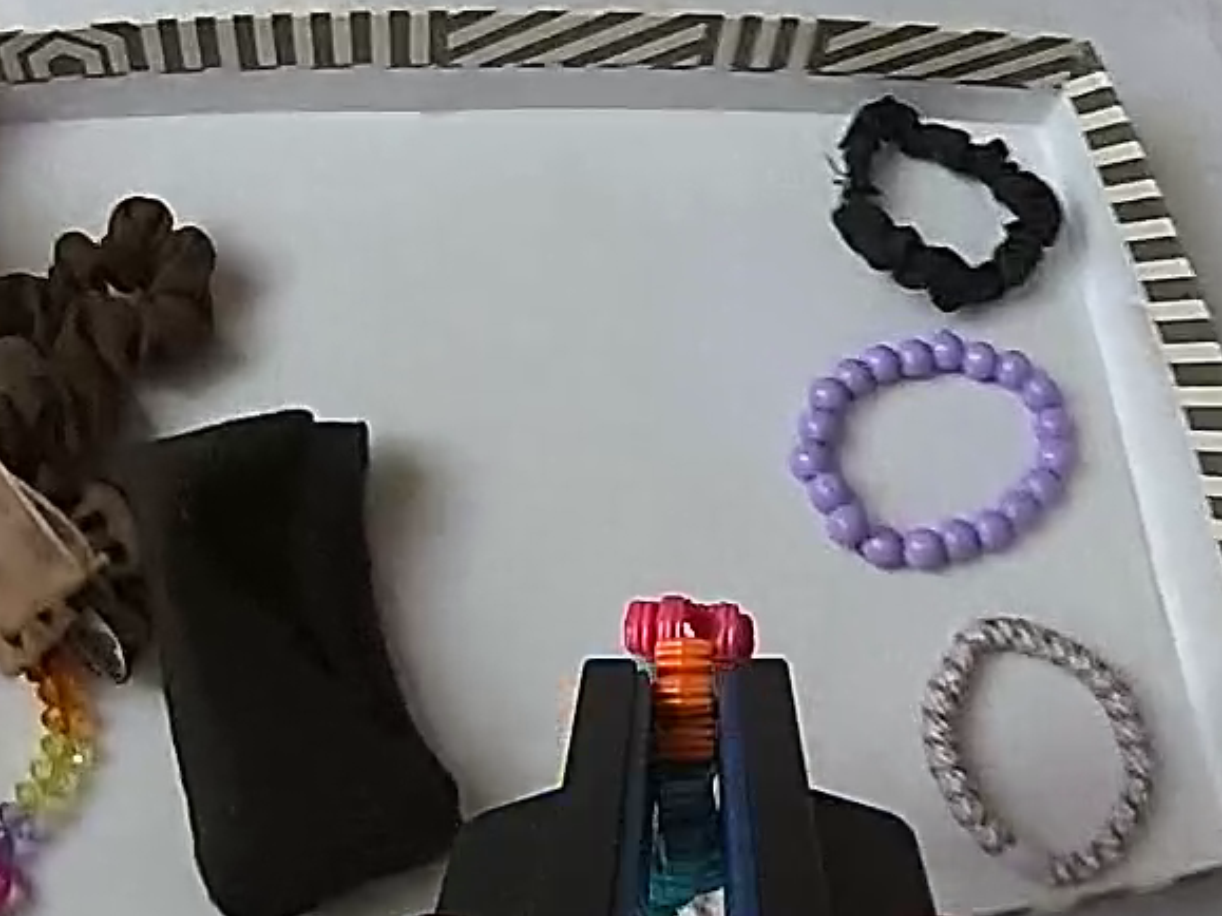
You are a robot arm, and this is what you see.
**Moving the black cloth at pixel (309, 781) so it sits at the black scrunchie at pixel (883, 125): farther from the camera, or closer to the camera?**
Farther.

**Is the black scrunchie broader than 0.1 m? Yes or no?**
No.

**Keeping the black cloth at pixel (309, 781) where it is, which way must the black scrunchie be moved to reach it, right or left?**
Left.

